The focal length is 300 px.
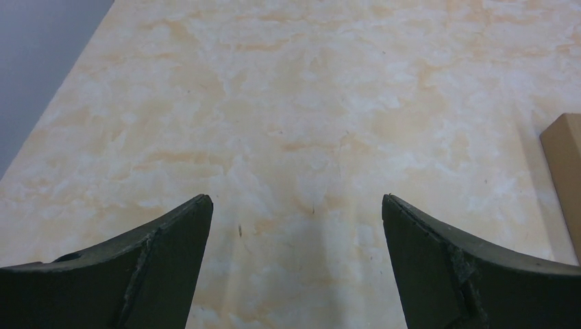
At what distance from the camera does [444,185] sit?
23.0 cm

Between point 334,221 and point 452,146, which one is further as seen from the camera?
point 452,146

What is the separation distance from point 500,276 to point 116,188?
25.8 centimetres

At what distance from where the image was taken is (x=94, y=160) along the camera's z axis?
0.831 feet

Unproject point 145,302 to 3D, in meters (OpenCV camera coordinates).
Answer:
(-0.044, 0.040, 0.085)

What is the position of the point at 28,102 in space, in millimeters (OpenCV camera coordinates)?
(-263, -61, 289)

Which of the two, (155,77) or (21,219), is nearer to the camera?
(21,219)

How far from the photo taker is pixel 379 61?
30.0 cm

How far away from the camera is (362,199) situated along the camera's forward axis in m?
0.227

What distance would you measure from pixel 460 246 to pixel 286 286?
13.9 centimetres

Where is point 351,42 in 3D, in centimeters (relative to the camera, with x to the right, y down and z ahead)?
(6.0, -13.1, 31.6)

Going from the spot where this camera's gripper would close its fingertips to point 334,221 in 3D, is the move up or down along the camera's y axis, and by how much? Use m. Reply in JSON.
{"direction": "down", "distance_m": 0.022}

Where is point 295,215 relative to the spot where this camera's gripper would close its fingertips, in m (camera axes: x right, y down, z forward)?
(0.000, 0.019, 0.073)

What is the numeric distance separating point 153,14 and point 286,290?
350mm

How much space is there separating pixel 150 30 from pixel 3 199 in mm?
221

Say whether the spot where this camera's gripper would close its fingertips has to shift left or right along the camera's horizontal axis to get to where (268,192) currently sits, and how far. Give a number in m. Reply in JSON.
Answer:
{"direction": "left", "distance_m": 0.021}

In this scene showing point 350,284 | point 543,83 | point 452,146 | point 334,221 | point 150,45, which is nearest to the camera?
point 350,284

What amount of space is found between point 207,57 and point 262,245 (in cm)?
21.0

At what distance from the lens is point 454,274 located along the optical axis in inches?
3.19

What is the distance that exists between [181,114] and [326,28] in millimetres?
184

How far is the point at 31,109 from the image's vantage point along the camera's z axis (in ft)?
0.941

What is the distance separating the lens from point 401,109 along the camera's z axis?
268 mm

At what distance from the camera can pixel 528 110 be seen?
0.263 metres

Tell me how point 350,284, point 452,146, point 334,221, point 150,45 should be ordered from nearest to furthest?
1. point 350,284
2. point 334,221
3. point 452,146
4. point 150,45

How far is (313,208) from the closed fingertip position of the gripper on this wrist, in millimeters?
78

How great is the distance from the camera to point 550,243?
20.5 cm

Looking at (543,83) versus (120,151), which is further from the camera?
(543,83)
